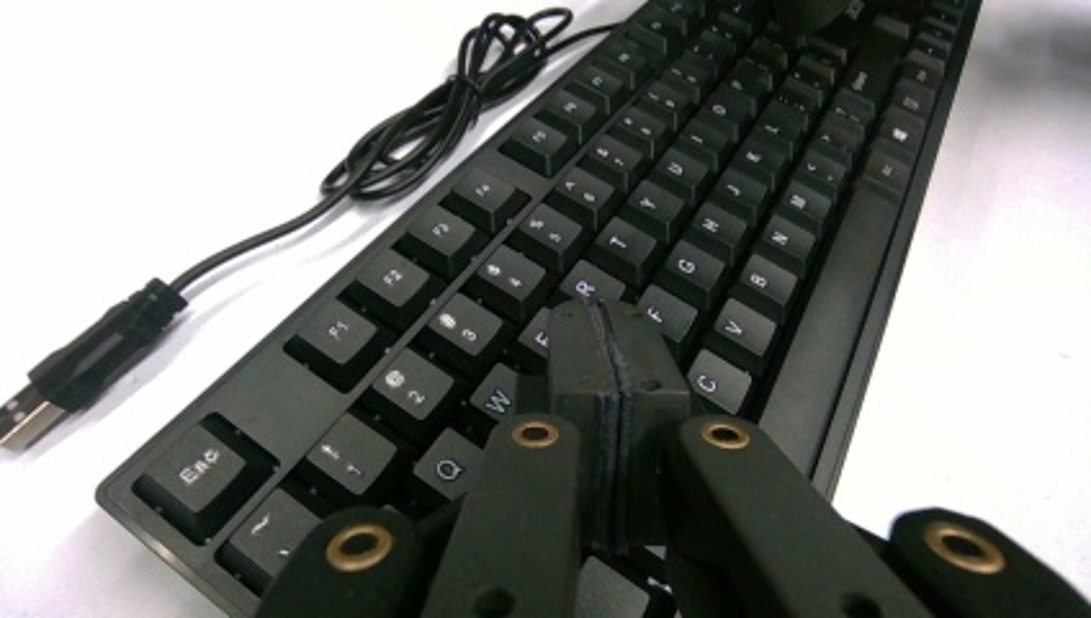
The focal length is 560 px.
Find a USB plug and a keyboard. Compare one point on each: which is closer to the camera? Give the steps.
USB plug: pixel (86, 366), depth ≈ 12.8 cm
Keyboard: pixel (698, 186), depth ≈ 17.3 cm
Depths: 12.8 < 17.3
Closer: USB plug
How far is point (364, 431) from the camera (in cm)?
11.6
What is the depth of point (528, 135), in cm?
17.2
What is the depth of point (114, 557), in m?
0.116
